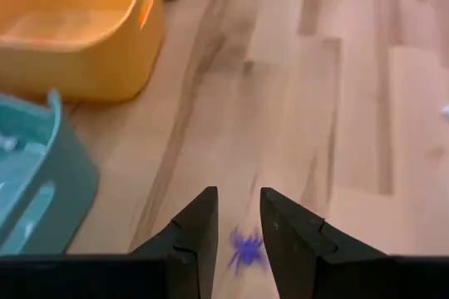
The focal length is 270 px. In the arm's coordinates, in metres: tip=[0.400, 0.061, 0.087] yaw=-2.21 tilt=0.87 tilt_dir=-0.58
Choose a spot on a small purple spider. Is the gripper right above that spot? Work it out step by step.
Small purple spider: at (249, 253)
Going straight down, the gripper lands at: (238, 243)
Offset right in the picture ≈ 0.007 m
Offset up in the picture ≈ -0.007 m
Picture right, in the arm's axes = (cos(yaw), sin(yaw)) = (cos(-2.21), sin(-2.21)) = (-0.597, -0.803)
Picture up, in the arm's axes = (-sin(yaw), cos(yaw)) = (0.803, -0.597)
Move = offset right · picture right + offset up · picture up = 0.007 · (-0.597, -0.803) + (-0.007) · (0.803, -0.597) = (-0.010, -0.001) m
Goal = tip + move = (0.400, 0.061) + (-0.010, -0.001) = (0.390, 0.060) m
Length of the move = √((-0.010)² + (-0.001)²) = 0.010 m
Lined up (within 0.02 m)? 0.010 < 0.02, so yes
